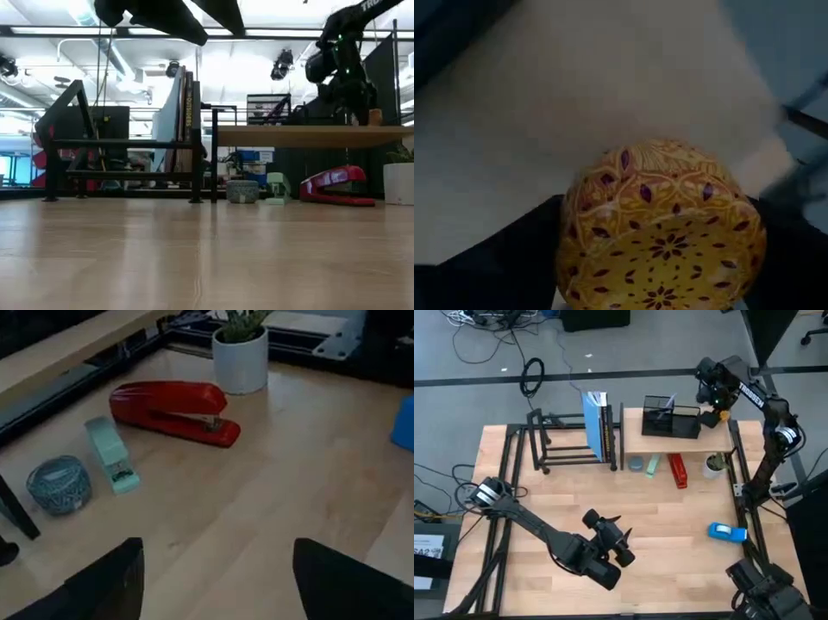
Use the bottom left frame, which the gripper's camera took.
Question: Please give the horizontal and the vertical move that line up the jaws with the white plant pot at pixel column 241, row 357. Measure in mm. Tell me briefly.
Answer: You'd go 60 mm to the right and 61 mm up.

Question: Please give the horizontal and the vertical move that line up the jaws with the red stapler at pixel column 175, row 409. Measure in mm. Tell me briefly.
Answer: You'd go 24 mm to the left and 1 mm up.

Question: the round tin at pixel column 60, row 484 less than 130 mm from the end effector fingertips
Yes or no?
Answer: no

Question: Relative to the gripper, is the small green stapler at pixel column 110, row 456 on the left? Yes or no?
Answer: yes

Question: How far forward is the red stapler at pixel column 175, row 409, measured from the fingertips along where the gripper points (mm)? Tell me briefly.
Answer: About 341 mm.

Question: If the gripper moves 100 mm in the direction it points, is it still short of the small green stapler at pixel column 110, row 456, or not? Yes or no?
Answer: yes

